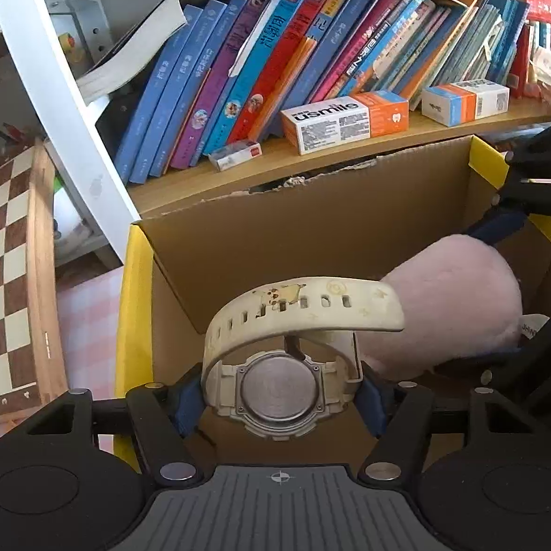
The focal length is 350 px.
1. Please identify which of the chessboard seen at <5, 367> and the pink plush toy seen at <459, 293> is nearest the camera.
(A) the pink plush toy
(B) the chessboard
A
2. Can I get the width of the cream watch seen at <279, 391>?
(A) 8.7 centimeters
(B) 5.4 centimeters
B
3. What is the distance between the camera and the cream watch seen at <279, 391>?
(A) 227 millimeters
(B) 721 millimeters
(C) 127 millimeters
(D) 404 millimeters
C
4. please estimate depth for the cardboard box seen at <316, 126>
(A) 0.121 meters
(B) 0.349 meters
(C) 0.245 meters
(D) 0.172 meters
B
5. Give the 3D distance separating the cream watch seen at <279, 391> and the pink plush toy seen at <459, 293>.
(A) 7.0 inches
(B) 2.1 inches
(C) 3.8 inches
C
